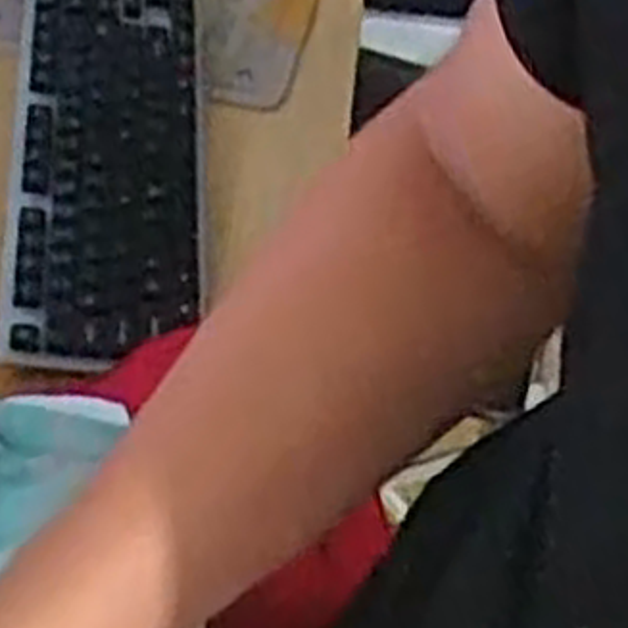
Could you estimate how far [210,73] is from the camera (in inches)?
40.67

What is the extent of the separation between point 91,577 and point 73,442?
260 millimetres

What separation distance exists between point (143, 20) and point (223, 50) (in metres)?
0.061

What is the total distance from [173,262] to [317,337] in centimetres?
42.7

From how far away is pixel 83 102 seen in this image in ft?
3.209

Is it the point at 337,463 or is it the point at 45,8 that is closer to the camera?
the point at 337,463

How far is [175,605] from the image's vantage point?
0.489 metres

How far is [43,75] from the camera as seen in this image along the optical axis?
97.4 centimetres

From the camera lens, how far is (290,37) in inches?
42.20

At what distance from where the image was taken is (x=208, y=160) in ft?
3.248

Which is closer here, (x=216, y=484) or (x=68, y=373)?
(x=216, y=484)

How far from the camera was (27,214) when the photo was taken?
0.898 meters

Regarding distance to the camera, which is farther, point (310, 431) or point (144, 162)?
point (144, 162)

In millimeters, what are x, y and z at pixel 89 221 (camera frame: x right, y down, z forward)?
(-140, -57, 922)

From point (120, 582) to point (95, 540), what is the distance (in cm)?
1.6

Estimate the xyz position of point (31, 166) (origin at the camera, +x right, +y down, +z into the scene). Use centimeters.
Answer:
(-17.9, -9.3, 93.5)

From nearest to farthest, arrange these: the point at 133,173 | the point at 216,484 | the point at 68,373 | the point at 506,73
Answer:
the point at 506,73
the point at 216,484
the point at 68,373
the point at 133,173

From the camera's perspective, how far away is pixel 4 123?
40.11 inches

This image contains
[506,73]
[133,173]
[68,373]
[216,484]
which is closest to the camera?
[506,73]

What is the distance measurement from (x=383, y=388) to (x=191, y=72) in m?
0.565

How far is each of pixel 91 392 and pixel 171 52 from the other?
0.304 m

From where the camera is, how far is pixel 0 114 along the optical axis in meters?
1.021

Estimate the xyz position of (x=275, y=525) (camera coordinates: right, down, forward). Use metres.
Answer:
(-0.013, 0.070, 0.504)
